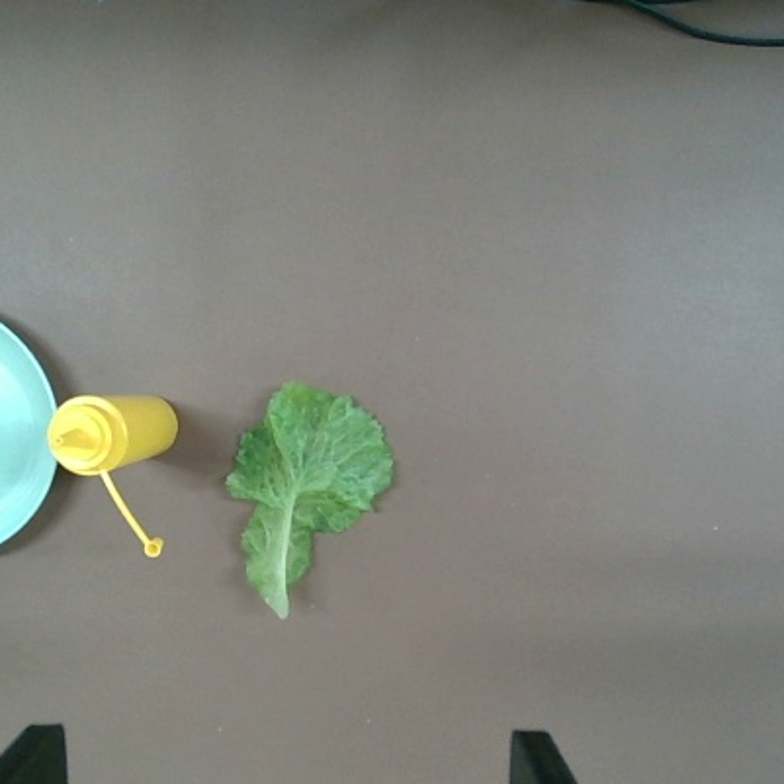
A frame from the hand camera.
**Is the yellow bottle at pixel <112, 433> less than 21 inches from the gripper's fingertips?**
Yep.

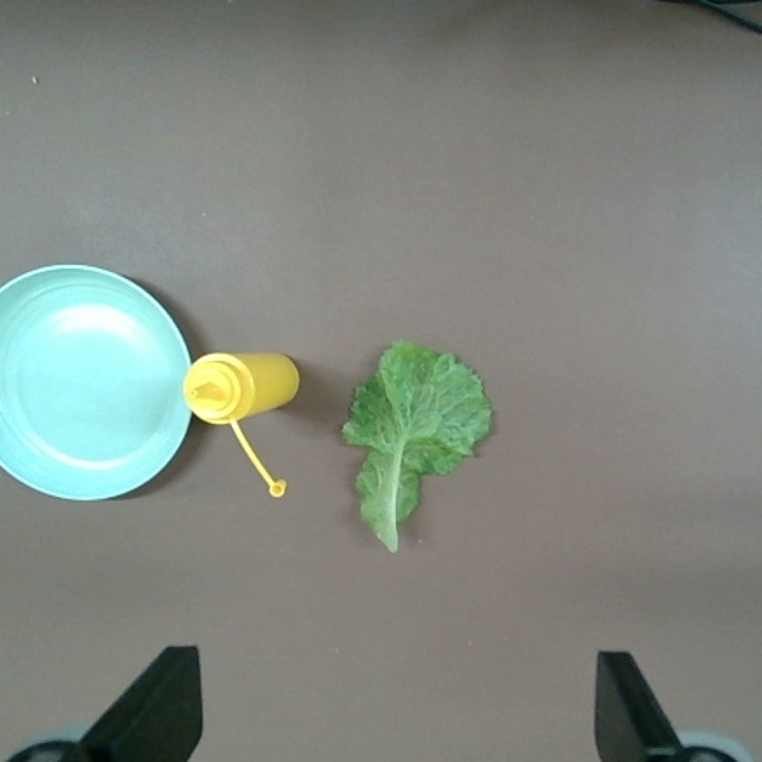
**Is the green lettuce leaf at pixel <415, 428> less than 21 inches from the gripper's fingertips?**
Yep.

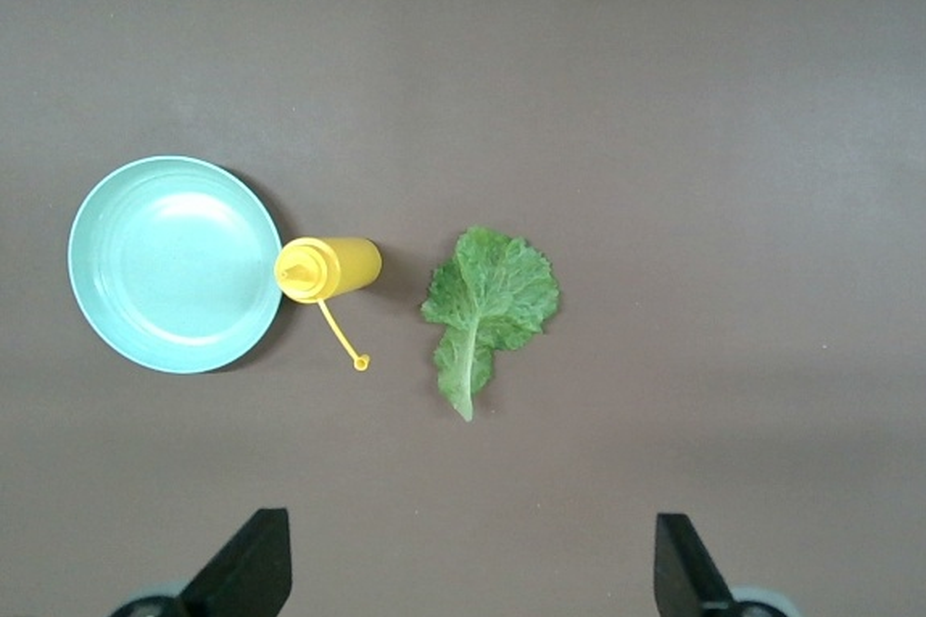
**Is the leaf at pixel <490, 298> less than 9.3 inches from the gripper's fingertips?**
Nope.

